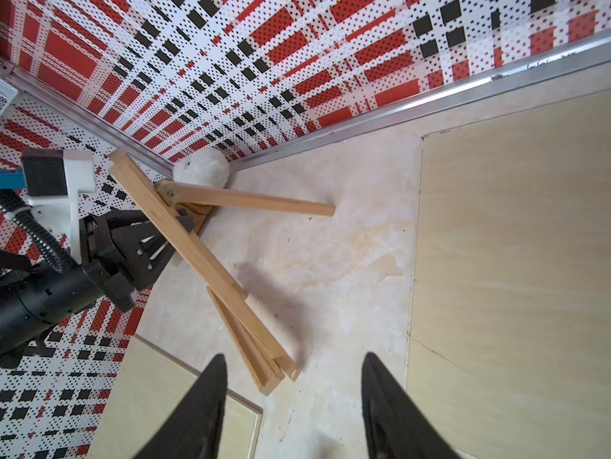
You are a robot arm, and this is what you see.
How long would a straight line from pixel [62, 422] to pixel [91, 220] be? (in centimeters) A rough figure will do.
I'd say 60 centimeters.
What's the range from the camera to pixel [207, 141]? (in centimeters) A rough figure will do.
Approximately 63 centimeters.
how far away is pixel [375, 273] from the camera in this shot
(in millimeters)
About 311 millimeters from the camera.
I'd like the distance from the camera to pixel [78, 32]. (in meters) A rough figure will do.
Looks like 0.39 meters.
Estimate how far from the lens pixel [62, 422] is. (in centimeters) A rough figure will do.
That's 55 centimeters.
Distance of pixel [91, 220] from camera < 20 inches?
yes
